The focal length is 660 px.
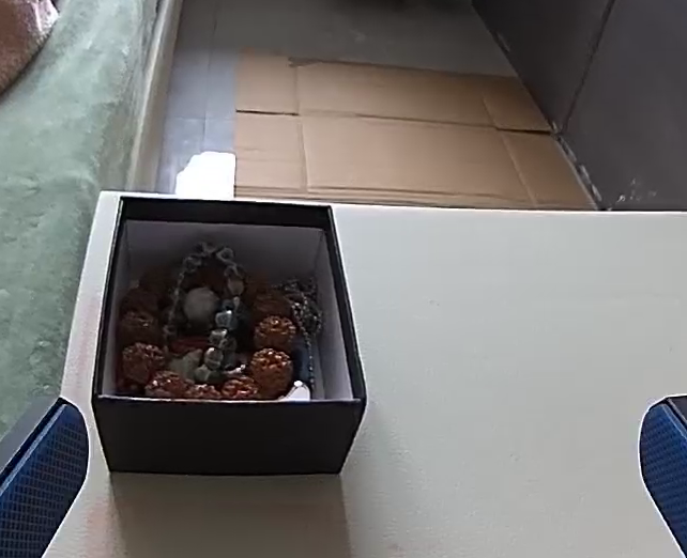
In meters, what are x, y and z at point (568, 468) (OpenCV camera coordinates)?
(0.109, 0.095, 0.302)

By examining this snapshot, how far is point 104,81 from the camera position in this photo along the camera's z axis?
1.584 feet

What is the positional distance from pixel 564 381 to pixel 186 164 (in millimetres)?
895

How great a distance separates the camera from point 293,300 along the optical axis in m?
0.319

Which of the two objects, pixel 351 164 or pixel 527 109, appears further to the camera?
pixel 527 109

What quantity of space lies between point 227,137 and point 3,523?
114.9cm

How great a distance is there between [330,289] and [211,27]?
1.336 metres

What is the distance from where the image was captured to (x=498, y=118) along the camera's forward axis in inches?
53.89

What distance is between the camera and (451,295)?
0.373 m

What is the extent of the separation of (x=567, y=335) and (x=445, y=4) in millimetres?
1632

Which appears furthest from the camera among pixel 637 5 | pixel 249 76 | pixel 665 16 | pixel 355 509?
pixel 249 76

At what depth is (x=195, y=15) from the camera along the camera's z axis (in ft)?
4.896

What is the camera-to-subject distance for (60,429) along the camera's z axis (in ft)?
0.333

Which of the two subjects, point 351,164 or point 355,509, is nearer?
point 355,509

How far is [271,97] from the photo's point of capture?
4.233ft

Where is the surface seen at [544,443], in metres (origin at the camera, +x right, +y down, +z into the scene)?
(0.099, 0.083, 0.312)

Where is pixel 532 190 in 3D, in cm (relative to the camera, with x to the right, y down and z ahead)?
(35.6, -16.3, 120.0)

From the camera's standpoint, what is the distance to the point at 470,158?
1.246 m

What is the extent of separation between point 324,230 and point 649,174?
90.6cm

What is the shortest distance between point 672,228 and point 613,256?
72 millimetres

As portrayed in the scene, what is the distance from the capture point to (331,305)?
304mm

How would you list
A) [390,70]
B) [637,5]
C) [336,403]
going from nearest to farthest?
[336,403] < [637,5] < [390,70]

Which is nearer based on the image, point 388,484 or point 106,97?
point 388,484
